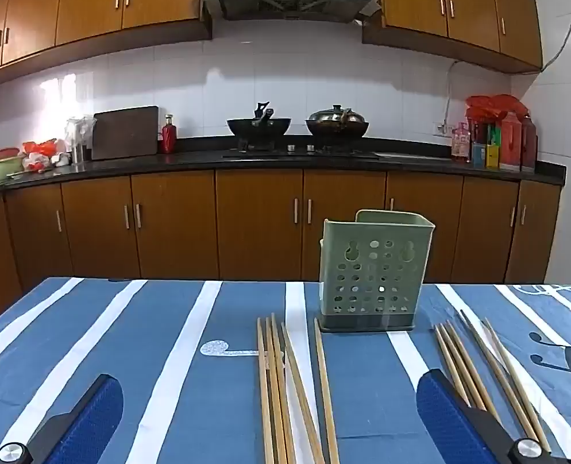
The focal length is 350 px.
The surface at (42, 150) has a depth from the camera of 1.78 m.
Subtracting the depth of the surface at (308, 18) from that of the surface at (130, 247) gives -0.29 m.
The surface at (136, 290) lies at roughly 0.52 m from the camera.
